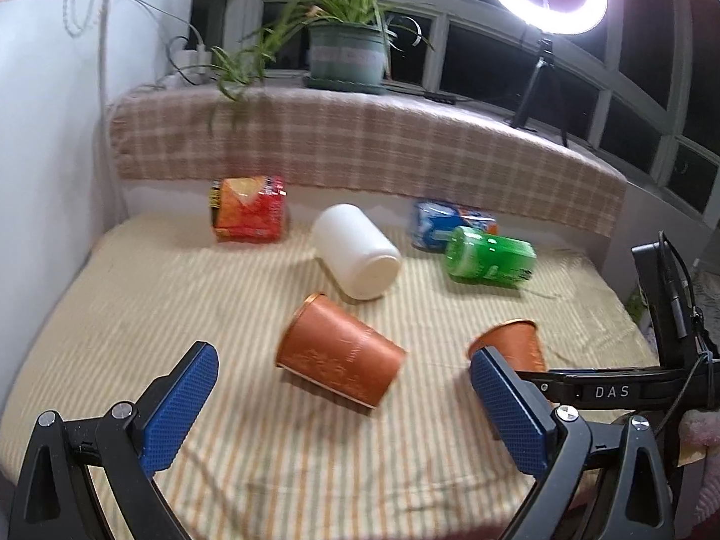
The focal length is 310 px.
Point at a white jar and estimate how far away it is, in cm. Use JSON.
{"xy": [358, 259], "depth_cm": 30.0}
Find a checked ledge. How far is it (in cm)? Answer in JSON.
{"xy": [365, 144], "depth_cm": 39.5}
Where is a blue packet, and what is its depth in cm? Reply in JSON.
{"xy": [440, 224], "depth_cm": 40.5}
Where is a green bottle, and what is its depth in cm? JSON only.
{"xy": [490, 257], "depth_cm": 35.8}
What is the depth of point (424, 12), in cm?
80.2
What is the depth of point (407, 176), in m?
0.422
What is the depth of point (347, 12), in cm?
36.6
